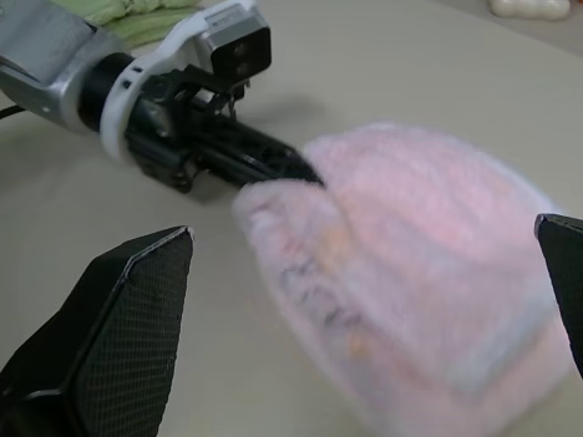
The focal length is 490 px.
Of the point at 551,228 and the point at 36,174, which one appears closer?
the point at 551,228

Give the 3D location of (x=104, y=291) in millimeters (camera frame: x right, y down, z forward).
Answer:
(-26, 10, 71)

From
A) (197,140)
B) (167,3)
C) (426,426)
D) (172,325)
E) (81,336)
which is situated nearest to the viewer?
(81,336)

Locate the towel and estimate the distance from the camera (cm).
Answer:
(424,275), 23.4 cm

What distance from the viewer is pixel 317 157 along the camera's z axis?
0.299m

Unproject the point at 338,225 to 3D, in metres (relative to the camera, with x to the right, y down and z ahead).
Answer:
(0.024, 0.003, 0.251)

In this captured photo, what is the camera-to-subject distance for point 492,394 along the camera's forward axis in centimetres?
20.2

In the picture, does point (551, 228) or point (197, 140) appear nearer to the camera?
point (551, 228)

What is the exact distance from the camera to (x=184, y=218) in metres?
0.295

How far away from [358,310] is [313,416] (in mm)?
50

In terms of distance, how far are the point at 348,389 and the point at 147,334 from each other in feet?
0.498

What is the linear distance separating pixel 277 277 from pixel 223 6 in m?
0.168

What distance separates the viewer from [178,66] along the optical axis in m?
0.286

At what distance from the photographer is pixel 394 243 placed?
0.809 feet

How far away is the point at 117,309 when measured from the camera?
0.069 m

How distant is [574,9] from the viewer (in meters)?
0.577

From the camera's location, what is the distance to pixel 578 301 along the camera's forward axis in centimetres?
8.5
